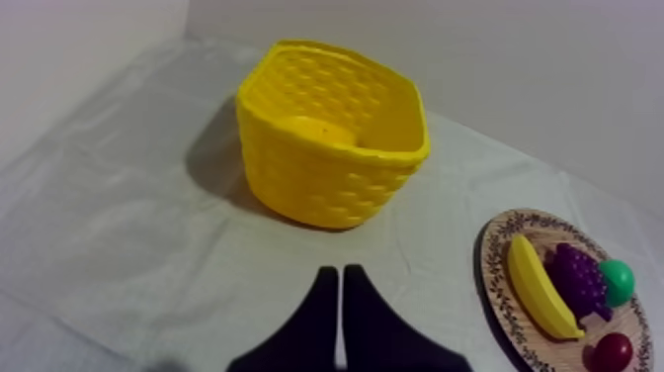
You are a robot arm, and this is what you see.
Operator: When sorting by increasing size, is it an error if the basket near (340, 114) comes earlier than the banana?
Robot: yes
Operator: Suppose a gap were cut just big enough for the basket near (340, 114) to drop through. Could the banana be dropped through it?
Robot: yes
